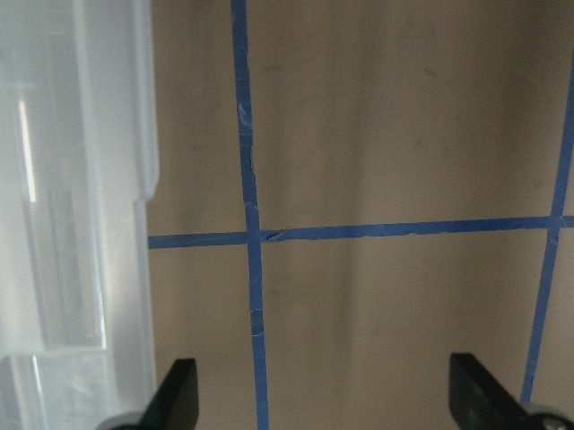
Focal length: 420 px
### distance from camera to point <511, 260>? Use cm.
33.4

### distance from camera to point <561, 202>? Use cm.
32.3

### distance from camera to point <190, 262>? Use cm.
31.6

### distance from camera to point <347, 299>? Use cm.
33.5

